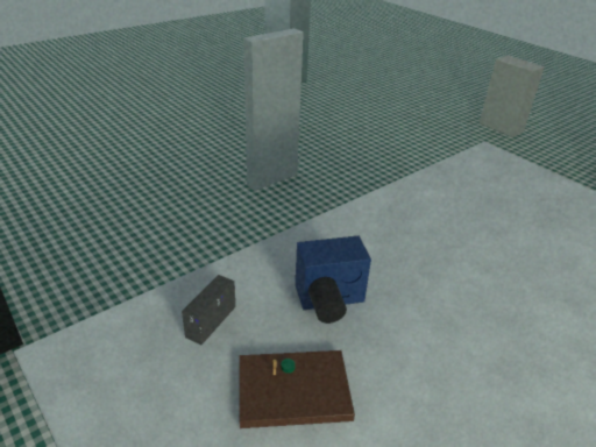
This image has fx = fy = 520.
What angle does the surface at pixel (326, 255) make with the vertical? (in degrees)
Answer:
90
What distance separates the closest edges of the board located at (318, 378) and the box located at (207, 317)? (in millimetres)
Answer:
60
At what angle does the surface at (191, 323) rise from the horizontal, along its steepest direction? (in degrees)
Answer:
89
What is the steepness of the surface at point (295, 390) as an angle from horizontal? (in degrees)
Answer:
0
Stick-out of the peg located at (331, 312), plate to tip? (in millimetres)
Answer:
51
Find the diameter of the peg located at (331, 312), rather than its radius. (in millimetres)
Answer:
43
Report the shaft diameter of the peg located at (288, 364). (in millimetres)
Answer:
18
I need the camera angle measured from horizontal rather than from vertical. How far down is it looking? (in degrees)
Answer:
36
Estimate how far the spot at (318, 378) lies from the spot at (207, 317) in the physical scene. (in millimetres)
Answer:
171
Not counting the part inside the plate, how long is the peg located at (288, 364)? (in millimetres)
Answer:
7
